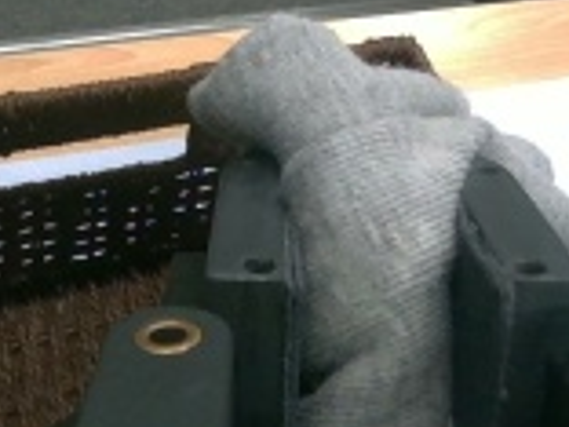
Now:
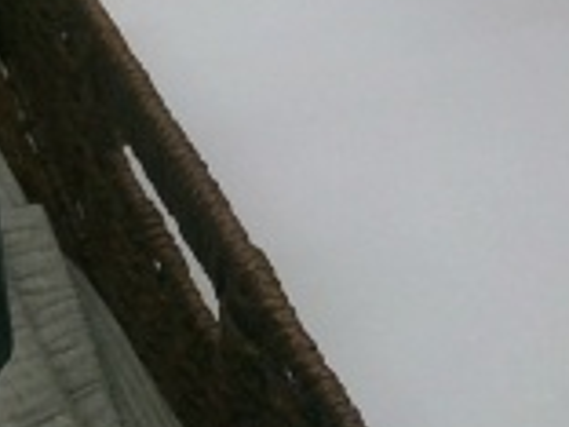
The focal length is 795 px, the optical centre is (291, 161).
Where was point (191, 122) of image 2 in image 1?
hidden
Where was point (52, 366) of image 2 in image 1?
out of view
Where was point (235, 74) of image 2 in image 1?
hidden
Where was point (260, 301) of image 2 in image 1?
out of view
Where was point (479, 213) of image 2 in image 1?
out of view
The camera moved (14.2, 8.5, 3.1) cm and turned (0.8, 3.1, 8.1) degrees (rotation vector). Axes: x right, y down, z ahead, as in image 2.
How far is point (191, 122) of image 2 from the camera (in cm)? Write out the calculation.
Match in image 1: hidden, so can't triangulate
Depth ≈ 37.2 cm
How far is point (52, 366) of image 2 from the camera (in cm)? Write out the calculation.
Match in image 1: out of view, so can't triangulate
Depth ≈ 24.2 cm
